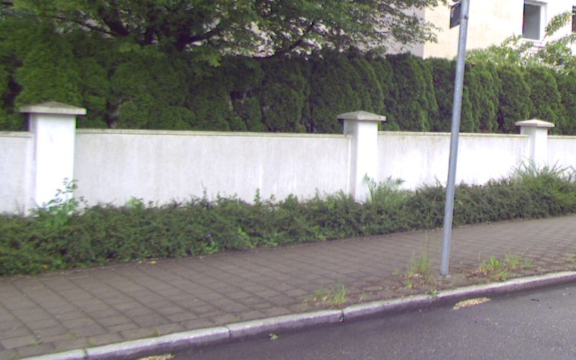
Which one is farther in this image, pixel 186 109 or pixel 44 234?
pixel 186 109

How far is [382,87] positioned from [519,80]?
3.35m

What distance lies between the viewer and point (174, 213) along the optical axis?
26.1 ft

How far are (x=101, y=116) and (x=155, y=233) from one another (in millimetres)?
2300

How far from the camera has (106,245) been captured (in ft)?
23.7

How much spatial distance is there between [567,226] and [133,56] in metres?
5.95

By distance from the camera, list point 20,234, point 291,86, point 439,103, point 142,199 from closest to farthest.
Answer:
point 20,234 < point 142,199 < point 291,86 < point 439,103

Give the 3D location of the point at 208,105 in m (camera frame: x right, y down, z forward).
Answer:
(-0.95, -0.89, 8.90)

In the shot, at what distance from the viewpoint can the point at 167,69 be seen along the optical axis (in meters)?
8.64

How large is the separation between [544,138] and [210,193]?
6249 mm

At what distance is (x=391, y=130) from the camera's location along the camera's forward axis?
32.8 feet

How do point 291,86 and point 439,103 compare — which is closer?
point 291,86

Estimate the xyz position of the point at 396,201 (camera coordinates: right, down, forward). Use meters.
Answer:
(1.44, 0.28, 9.26)

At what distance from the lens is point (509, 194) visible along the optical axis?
10.2 m

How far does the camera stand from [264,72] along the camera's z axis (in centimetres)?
935

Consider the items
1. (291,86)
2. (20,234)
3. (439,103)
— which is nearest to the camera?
(20,234)

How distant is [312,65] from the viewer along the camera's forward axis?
998 centimetres

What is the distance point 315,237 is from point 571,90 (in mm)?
7050

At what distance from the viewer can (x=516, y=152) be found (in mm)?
11509

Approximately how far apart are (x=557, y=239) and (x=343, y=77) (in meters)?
3.65

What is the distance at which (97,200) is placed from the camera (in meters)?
7.99

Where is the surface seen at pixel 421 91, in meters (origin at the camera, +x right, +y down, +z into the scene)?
(2.09, -1.33, 10.82)

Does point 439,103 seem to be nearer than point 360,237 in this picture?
No
